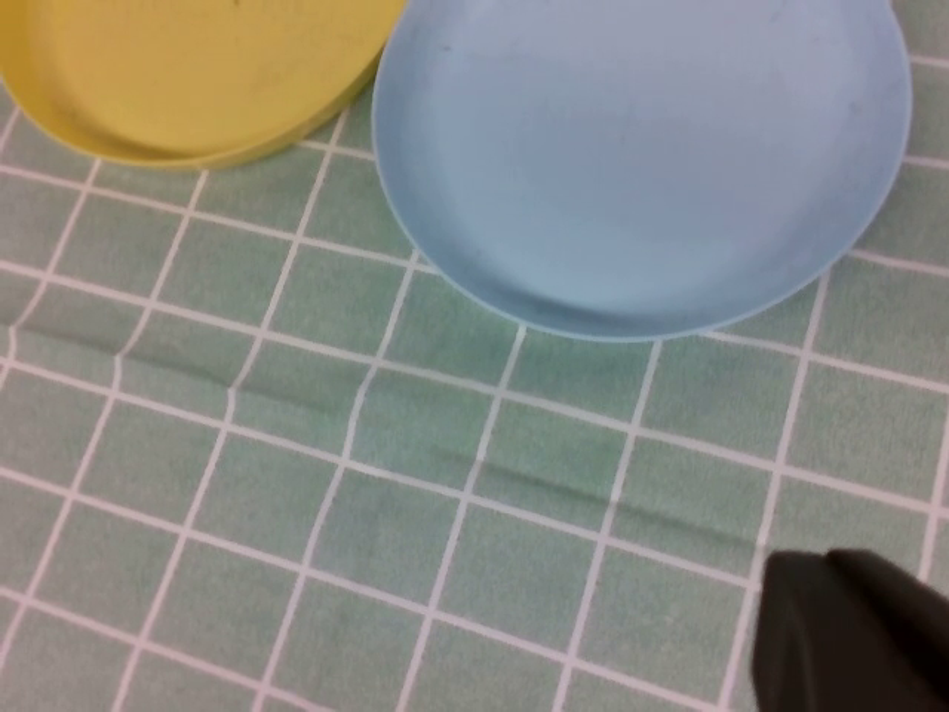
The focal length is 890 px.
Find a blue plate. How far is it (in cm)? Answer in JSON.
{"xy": [638, 149], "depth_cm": 34.0}
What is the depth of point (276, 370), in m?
0.338
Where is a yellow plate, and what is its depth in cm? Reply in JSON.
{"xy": [194, 61], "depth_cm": 37.8}
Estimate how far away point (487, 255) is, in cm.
33.6
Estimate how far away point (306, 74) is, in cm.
36.7
